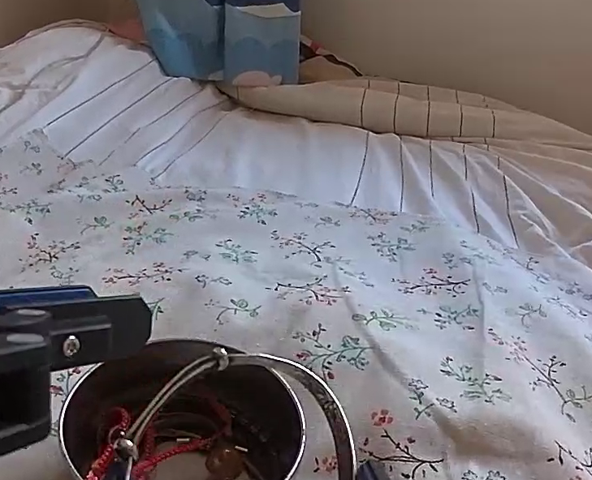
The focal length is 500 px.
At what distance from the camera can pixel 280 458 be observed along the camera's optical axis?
196 mm

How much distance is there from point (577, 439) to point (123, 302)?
234 mm

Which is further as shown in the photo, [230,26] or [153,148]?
[230,26]

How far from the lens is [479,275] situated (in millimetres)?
382

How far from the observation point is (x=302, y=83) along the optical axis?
93.2cm

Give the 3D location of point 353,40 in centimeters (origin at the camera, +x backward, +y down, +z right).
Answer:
(-100.0, -43.0, 12.7)

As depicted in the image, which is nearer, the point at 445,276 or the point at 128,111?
the point at 445,276

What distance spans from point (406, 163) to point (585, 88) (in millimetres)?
545

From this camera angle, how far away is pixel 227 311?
0.994ft

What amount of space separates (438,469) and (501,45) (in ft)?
3.09

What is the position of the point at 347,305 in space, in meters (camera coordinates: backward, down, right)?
(-0.317, 0.041, 0.033)

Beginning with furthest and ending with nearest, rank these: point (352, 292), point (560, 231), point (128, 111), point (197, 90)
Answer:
point (197, 90) > point (128, 111) > point (560, 231) > point (352, 292)

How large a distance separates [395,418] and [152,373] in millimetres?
116

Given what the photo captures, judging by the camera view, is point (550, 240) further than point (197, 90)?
No

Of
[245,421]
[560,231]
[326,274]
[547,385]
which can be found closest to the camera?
[245,421]

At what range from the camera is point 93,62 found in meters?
0.74

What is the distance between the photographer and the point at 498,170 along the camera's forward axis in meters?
0.65

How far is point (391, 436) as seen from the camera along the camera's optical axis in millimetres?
213

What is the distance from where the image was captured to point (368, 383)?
247 mm

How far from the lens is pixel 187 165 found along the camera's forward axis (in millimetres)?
634

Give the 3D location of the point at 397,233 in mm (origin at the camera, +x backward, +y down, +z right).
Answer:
(-473, -9, 97)

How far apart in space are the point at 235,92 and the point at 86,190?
472mm

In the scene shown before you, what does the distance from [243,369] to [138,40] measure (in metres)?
0.83
